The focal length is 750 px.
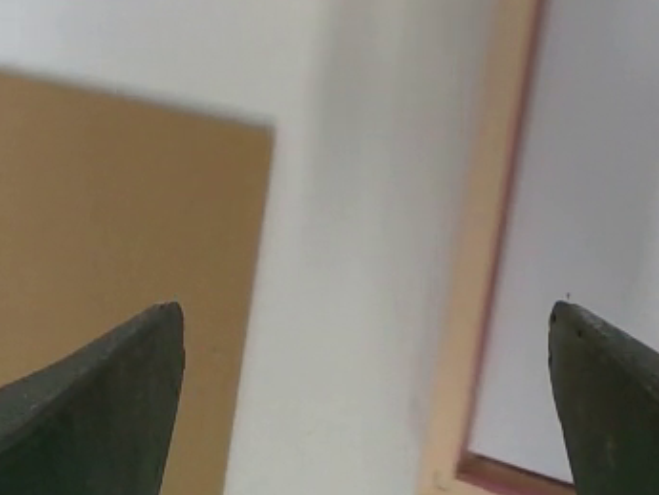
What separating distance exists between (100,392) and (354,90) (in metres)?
0.24

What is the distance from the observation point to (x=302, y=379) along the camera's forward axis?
0.35 m

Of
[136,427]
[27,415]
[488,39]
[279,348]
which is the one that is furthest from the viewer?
[279,348]

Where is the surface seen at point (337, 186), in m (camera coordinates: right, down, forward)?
(0.002, -0.028, 0.332)

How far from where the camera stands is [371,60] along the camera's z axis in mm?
317

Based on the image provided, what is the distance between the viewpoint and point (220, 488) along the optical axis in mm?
386

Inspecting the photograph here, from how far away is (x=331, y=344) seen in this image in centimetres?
34.5

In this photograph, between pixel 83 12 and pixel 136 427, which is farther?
pixel 83 12

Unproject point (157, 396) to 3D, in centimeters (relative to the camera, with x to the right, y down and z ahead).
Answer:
(-3.1, 2.6, 13.5)

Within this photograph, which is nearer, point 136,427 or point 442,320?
point 136,427

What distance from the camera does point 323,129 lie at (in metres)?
0.33

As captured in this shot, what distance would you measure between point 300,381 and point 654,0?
0.22m

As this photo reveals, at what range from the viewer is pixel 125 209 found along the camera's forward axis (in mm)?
392

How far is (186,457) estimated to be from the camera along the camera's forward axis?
0.39m

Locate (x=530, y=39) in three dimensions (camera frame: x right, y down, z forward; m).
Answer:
(0.074, -0.079, 0.276)

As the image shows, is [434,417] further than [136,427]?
Yes

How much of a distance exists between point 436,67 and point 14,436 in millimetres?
250

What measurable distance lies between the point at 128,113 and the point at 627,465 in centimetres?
33.0

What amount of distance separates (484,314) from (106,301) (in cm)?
21.0

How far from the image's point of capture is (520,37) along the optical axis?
27.7 centimetres

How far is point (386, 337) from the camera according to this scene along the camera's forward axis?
33.1cm

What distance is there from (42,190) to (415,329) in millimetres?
227

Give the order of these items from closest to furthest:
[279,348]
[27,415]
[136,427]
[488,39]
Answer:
[27,415] < [136,427] < [488,39] < [279,348]
